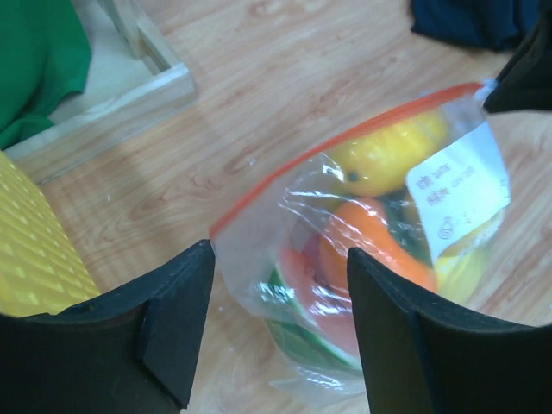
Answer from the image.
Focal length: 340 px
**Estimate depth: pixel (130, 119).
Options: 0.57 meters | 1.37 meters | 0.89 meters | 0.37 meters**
0.37 meters

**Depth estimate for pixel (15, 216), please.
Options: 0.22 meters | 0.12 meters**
0.22 meters

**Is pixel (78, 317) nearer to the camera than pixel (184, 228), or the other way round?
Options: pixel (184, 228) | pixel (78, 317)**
pixel (78, 317)

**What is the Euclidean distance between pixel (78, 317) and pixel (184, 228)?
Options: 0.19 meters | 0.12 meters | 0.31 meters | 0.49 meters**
0.31 meters

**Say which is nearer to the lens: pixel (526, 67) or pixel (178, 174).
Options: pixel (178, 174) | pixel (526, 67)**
pixel (526, 67)

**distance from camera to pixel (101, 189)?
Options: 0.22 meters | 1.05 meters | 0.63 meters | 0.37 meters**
0.37 meters

